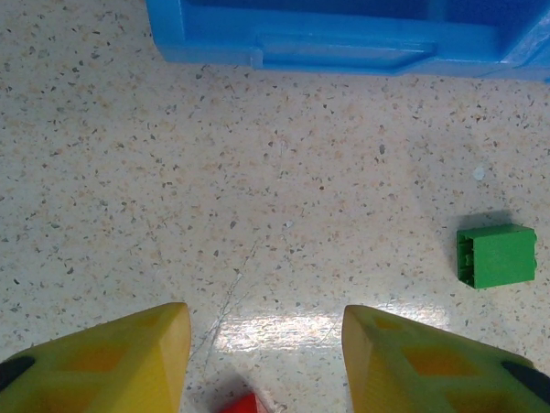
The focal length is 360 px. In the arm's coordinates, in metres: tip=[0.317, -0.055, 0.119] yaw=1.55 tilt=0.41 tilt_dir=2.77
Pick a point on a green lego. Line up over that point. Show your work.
Green lego: pixel (495, 255)
Going straight down, the gripper lands at: (238, 236)
Error right in the image ~ 0.147 m
Error up in the image ~ -0.012 m
Image right, in the arm's axes = (cos(yaw), sin(yaw)) = (cos(1.55), sin(1.55)) = (0.021, 1.000)
Image up, in the arm's axes = (-sin(yaw), cos(yaw)) = (-1.000, 0.021)
Move = error right * image right + error up * image up = 0.147 * (0.021, 1.000) + (-0.012) * (-1.000, 0.021) = (0.015, 0.147) m
New position = tip + move = (0.317, -0.055) + (0.015, 0.147) = (0.332, 0.092) m
Distance to move = sqrt(0.015**2 + 0.147**2) = 0.148 m
Already lined up (within 0.02 m)? 0.148 >= 0.02, so no
